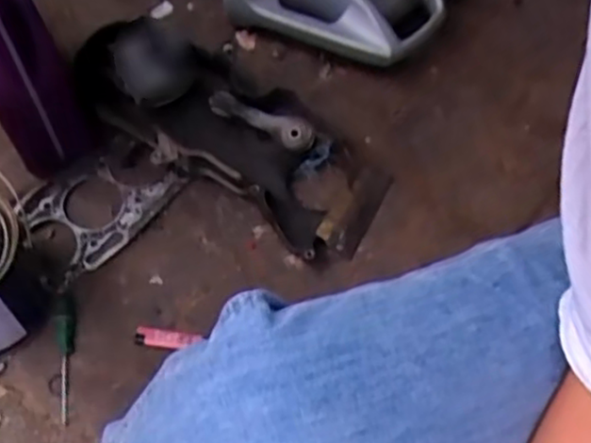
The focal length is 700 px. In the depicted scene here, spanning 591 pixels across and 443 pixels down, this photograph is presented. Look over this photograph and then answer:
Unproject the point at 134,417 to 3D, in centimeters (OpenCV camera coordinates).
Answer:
(-9.2, 11.1, 39.6)

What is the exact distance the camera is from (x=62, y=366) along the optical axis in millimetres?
751

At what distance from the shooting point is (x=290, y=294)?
832mm

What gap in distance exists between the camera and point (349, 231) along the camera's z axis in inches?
33.12

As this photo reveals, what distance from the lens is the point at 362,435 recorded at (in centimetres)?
32.6

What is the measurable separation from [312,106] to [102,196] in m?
0.290

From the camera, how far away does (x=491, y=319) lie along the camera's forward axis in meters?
0.379

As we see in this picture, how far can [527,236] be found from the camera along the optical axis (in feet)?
1.543

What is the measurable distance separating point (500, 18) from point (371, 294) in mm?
788

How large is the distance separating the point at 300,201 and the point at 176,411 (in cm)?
52.8

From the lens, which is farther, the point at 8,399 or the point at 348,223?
the point at 348,223

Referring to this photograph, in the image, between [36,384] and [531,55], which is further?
[531,55]

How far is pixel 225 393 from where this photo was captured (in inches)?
12.60

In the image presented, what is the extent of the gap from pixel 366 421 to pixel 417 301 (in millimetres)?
78

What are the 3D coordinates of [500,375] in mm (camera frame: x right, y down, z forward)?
(106, 80, 370)

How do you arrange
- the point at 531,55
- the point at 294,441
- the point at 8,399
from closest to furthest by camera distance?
the point at 294,441, the point at 8,399, the point at 531,55

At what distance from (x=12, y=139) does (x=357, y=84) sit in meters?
0.444

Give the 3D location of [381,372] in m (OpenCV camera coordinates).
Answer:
(0.041, 0.072, 0.337)

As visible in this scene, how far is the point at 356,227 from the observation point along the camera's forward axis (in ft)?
2.777

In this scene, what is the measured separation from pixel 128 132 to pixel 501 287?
0.565 m

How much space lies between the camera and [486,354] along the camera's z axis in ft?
1.212

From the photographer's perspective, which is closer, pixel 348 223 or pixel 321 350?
pixel 321 350

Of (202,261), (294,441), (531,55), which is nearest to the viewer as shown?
(294,441)
